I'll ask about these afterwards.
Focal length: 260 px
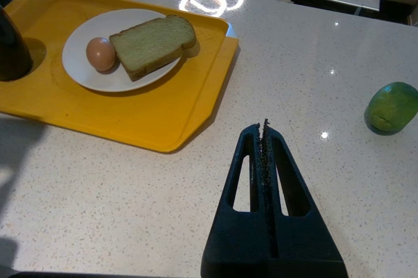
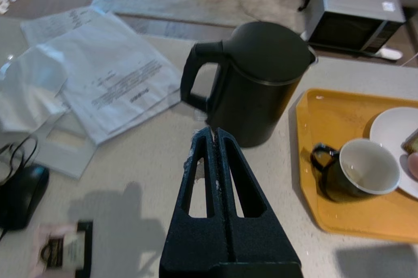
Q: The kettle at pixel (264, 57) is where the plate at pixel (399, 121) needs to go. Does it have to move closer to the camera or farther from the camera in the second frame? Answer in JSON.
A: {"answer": "closer"}
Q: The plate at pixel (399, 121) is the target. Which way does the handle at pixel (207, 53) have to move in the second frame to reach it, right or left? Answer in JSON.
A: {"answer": "right"}
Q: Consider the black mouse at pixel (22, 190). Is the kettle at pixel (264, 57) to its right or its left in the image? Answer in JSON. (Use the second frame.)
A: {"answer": "right"}
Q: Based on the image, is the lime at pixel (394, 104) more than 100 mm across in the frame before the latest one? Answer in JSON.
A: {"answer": false}
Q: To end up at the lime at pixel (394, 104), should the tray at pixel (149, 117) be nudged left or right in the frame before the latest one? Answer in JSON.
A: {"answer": "right"}
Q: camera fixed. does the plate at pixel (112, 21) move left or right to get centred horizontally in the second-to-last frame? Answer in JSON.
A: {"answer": "right"}
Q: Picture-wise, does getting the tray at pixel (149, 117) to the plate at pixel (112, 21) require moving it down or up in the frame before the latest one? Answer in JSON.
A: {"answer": "up"}
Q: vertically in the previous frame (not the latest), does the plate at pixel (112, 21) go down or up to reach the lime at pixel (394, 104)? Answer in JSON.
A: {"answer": "down"}
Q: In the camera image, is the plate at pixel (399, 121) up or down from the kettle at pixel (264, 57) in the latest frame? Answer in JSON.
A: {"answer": "down"}
